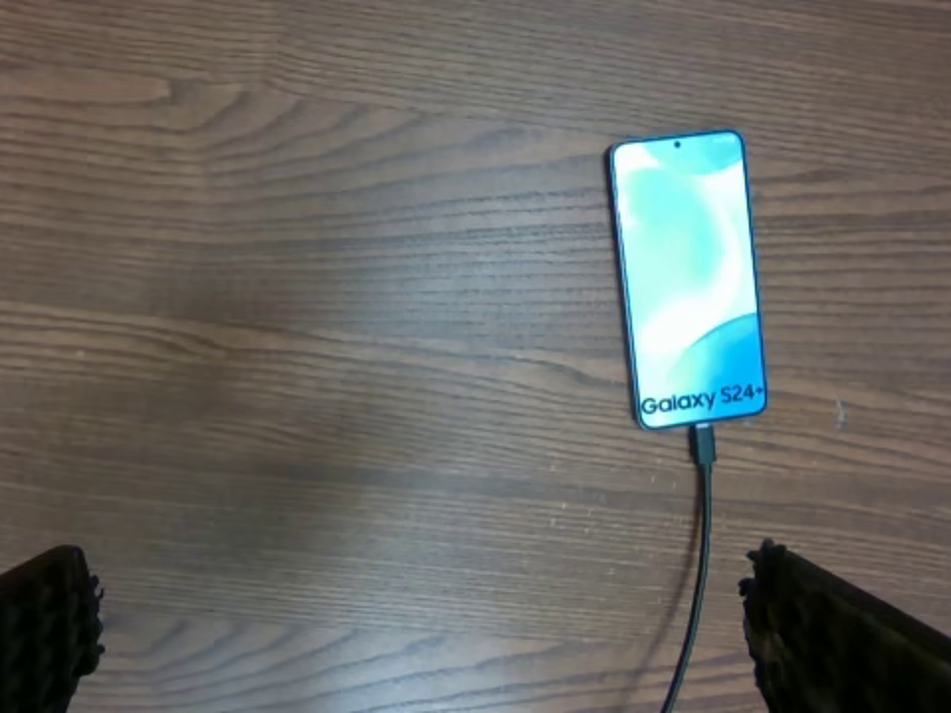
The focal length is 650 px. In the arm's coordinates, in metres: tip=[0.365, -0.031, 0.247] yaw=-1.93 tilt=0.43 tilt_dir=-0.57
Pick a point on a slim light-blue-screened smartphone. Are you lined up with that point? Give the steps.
Slim light-blue-screened smartphone: at (678, 175)
Going straight down, the gripper lands at: (359, 401)
Offset right in the picture ≈ 0.169 m
Offset up in the picture ≈ 0.123 m
Picture right, in the arm's axes = (cos(yaw), sin(yaw)) = (cos(-1.93), sin(-1.93)) = (-0.352, -0.936)
Picture up, in the arm's axes = (-sin(yaw), cos(yaw)) = (0.936, -0.352)
Move = offset right × picture right + offset up × picture up = 0.169 × (-0.352, -0.936) + 0.123 × (0.936, -0.352) = (0.056, -0.201) m
Goal = tip + move = (0.365, -0.031) + (0.056, -0.201) = (0.421, -0.232) m
Length of the move = √(0.056² + (-0.201)²) = 0.209 m
Lined up (within 0.02 m)? 0.209 ≥ 0.02, so no
